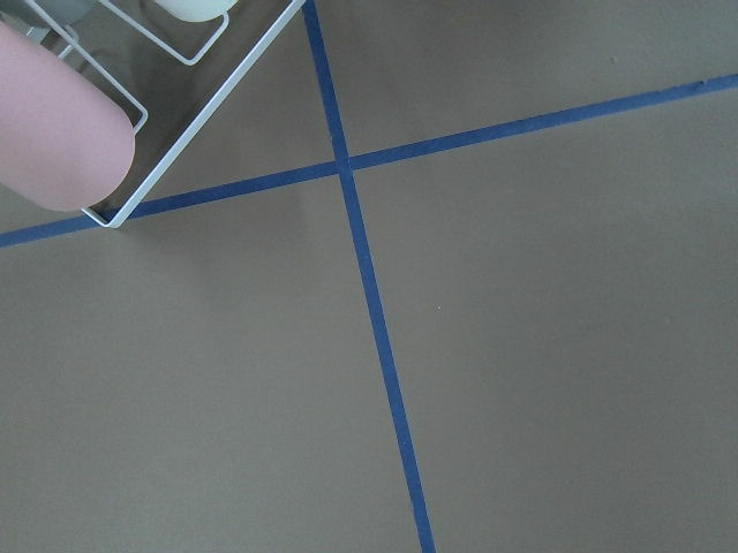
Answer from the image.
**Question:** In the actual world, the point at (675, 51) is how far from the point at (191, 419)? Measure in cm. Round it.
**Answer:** about 44 cm

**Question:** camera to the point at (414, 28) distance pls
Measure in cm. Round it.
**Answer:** about 38 cm

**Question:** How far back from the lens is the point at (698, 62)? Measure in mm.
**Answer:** about 383 mm

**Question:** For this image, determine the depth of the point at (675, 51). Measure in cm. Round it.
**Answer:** about 38 cm

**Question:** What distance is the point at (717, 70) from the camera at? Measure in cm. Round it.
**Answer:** about 38 cm

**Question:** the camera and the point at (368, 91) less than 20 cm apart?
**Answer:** nope

